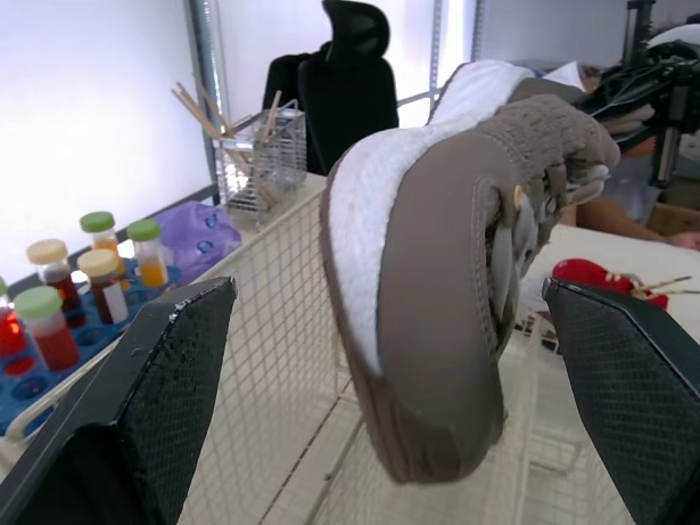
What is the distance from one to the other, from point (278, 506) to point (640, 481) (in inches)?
13.02

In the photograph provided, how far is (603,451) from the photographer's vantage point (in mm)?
81

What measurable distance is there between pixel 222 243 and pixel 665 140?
0.52m

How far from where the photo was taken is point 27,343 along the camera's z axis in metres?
0.42

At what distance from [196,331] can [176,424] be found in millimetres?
16

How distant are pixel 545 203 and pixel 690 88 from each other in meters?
0.13

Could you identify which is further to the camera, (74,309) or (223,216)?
(223,216)

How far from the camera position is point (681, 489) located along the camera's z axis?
0.206ft

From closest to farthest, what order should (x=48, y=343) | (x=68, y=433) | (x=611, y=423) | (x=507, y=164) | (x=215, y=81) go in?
1. (x=68, y=433)
2. (x=611, y=423)
3. (x=507, y=164)
4. (x=48, y=343)
5. (x=215, y=81)

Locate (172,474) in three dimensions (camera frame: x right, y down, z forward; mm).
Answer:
(-28, 33, 69)

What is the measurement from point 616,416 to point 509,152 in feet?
0.32

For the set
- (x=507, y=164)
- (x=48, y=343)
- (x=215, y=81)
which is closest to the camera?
(x=507, y=164)

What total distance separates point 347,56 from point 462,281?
105.7 cm

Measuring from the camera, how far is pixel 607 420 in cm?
8.0

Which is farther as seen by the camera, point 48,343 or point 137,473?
point 48,343

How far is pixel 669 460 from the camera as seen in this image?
0.212 ft

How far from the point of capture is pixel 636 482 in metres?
0.07

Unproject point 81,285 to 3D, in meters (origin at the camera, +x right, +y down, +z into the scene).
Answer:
(-0.291, 0.025, 0.475)

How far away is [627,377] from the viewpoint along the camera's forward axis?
0.243 ft

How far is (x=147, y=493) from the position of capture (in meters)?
0.06

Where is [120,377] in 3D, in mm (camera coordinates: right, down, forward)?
(-32, 16, 61)

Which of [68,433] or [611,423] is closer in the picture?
[68,433]

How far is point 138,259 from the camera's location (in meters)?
0.50
